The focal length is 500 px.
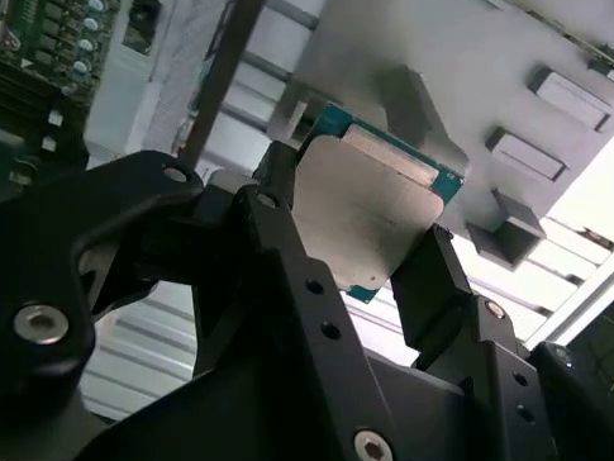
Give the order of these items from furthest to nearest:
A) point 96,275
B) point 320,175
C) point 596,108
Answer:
point 596,108
point 320,175
point 96,275

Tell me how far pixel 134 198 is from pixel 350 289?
0.083 meters

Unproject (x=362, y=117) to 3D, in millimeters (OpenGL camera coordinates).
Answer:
(39, 79, -350)

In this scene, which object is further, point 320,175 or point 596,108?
point 596,108

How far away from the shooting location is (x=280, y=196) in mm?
114

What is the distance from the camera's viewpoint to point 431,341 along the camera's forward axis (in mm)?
125

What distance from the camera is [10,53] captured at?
32.8 centimetres

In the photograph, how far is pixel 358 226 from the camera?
0.144 m

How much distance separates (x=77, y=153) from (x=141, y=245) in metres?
0.299

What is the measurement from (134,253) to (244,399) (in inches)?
1.71

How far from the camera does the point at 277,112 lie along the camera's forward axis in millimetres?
354

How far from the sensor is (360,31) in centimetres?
32.0

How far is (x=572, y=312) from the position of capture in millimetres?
437

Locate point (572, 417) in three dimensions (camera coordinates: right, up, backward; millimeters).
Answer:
(53, -37, -98)

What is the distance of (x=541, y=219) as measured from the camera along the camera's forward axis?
1.255 feet

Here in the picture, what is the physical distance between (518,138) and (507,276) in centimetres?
13.0

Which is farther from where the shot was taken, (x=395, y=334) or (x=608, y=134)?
(x=395, y=334)

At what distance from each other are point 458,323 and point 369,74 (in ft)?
0.822

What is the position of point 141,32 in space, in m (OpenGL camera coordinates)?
(-0.057, 0.068, -0.172)

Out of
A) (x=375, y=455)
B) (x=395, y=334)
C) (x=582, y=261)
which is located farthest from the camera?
(x=395, y=334)

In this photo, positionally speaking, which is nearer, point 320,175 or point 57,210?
point 57,210

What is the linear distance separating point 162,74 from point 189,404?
159 millimetres

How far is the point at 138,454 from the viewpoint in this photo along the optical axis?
0.188 ft
